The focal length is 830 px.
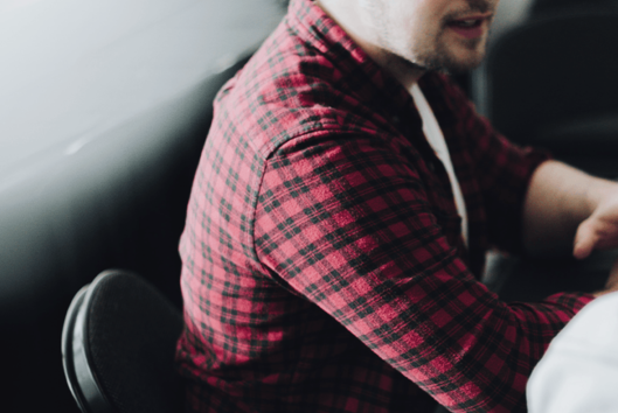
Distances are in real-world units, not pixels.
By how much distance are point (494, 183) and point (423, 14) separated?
366 mm

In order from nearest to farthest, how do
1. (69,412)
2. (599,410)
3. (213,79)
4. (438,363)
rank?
(599,410) → (438,363) → (69,412) → (213,79)

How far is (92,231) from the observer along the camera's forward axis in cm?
159

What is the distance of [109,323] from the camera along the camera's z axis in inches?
38.3

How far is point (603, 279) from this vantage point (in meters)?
1.13

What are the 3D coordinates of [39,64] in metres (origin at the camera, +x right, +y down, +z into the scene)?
(-0.57, -0.30, 1.84)

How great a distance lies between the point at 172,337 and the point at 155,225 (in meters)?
0.66

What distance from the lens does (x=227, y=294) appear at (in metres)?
0.97

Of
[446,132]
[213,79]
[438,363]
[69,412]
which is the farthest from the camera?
[213,79]

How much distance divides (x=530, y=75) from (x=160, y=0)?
40.7 inches

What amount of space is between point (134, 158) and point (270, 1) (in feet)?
2.54

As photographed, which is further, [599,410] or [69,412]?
[69,412]

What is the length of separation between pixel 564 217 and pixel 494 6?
339 mm

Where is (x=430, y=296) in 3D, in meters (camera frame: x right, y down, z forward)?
(0.12, 0.09, 0.83)

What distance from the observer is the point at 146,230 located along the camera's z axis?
176 cm

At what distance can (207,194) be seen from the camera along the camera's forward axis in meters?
0.99

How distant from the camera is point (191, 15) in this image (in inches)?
85.7

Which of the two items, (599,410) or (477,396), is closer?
(599,410)

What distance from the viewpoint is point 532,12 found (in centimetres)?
249

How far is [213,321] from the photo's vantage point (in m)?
1.00

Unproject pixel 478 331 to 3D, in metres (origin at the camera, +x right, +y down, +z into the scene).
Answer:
(0.17, 0.13, 0.83)

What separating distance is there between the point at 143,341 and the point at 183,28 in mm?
1206
